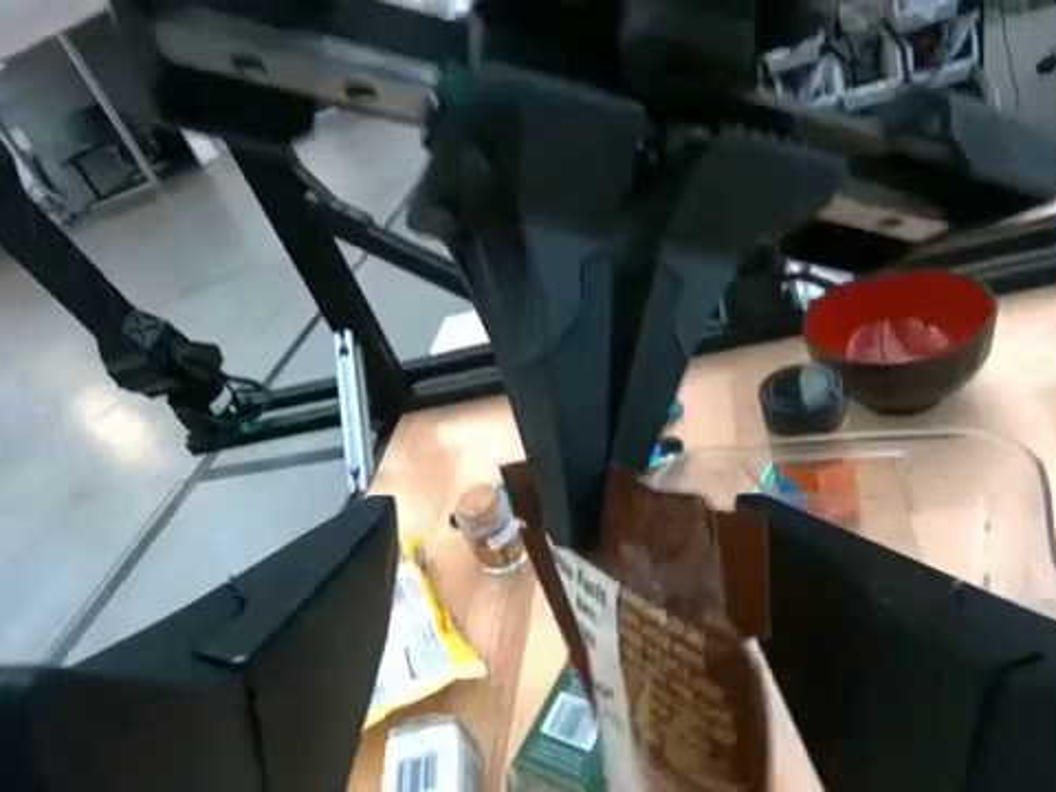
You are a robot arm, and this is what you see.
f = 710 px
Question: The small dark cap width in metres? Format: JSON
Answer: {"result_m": 0.044}

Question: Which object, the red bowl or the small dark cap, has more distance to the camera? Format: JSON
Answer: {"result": "red bowl"}

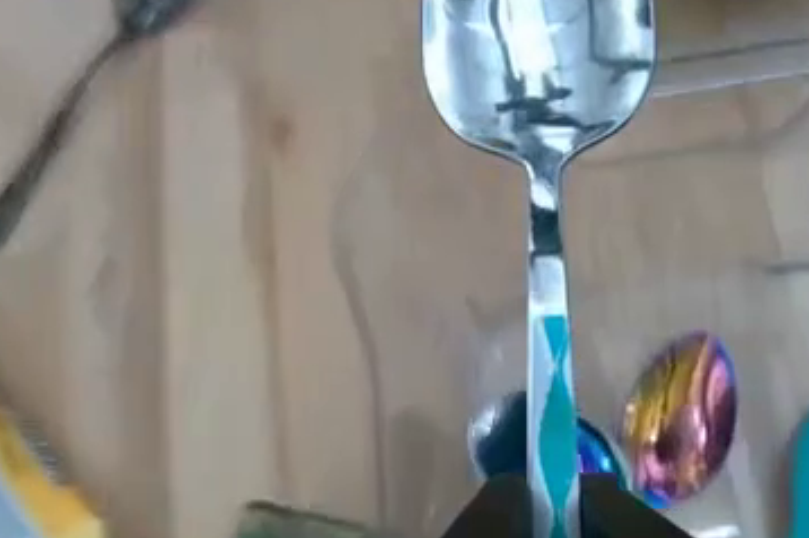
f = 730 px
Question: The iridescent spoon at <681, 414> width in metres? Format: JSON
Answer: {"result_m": 0.035}

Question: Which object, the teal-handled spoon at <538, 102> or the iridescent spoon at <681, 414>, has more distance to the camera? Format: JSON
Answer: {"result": "iridescent spoon"}

